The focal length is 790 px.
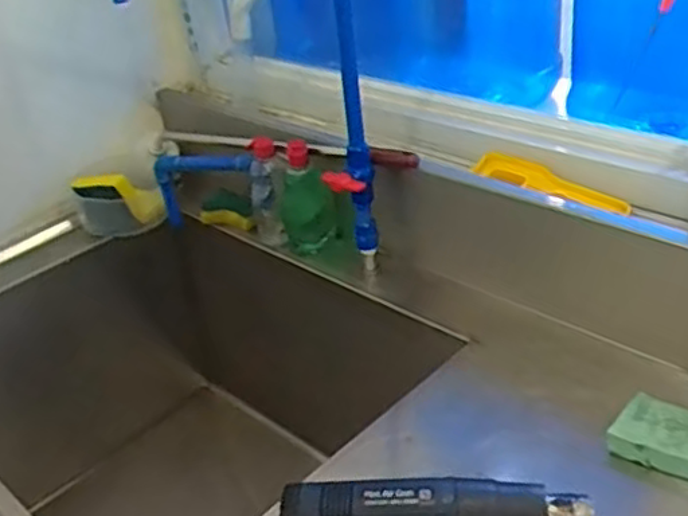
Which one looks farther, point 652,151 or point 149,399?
point 149,399

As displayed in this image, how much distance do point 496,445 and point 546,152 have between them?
36.7 cm

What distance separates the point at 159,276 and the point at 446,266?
0.454m

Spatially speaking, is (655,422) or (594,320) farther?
(594,320)

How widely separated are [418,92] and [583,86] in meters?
0.219

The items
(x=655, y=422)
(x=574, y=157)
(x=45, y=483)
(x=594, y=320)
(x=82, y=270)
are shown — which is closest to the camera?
(x=655, y=422)

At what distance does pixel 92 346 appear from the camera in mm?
1166

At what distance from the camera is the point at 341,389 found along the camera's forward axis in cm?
109.8

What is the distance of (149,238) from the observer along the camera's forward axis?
1.170 meters

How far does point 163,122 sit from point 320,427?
56.6 centimetres

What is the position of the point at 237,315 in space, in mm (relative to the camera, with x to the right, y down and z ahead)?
(-162, 87, 1199)

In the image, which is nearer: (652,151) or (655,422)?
(655,422)

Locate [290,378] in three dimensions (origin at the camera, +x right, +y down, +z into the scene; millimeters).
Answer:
(-77, 174, 1142)

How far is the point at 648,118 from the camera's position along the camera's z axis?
103.5 centimetres

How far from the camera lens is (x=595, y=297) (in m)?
0.841

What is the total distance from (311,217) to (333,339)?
17.4 cm

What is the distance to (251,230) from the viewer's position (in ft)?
3.792

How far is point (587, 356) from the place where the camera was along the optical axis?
0.845 metres

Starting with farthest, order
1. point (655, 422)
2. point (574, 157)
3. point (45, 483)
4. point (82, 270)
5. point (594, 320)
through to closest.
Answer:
point (45, 483), point (82, 270), point (574, 157), point (594, 320), point (655, 422)

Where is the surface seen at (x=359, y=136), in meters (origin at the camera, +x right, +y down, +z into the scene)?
(0.019, -0.147, 0.956)

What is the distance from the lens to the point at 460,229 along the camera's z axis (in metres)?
0.971

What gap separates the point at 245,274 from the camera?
46.51 inches

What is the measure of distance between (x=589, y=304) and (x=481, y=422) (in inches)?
6.83
